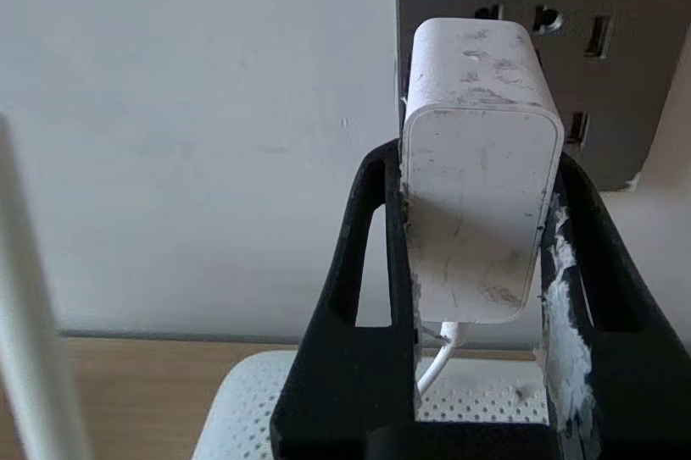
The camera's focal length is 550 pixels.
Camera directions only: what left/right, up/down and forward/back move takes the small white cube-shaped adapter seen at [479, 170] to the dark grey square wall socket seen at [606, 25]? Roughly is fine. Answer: Right: 5 centimeters, up: 5 centimeters, forward: 7 centimeters.
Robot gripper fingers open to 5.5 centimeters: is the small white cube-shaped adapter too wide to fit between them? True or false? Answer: False.
